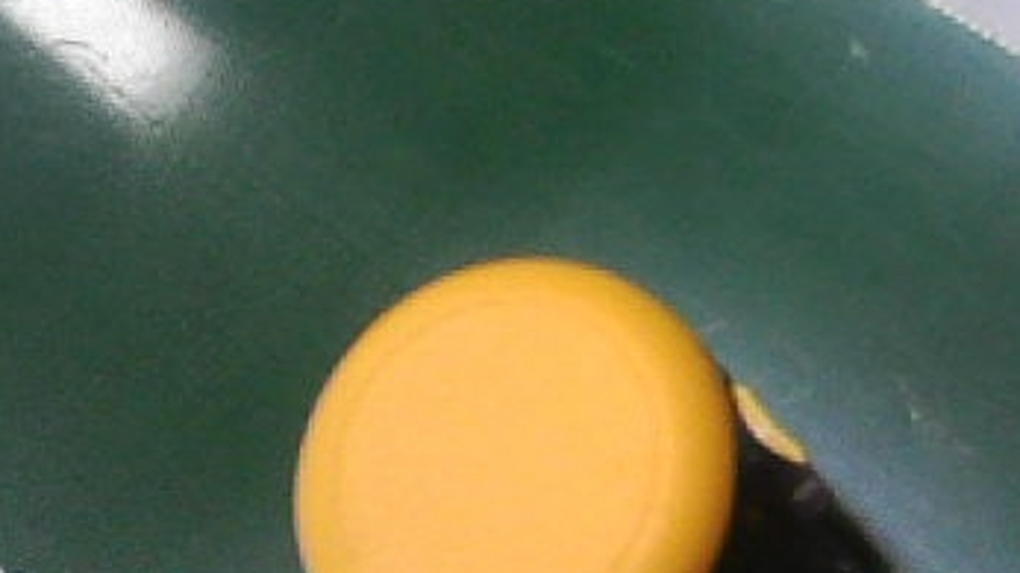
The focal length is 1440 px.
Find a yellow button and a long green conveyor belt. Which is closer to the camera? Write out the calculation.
Yellow button: pixel (518, 465), depth: about 12.4 cm
Long green conveyor belt: pixel (224, 10), depth: about 23.9 cm
Depths: 12.4 < 23.9
Closer: yellow button
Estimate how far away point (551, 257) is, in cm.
21.0
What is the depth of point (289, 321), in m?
0.217
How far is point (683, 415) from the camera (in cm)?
12.3
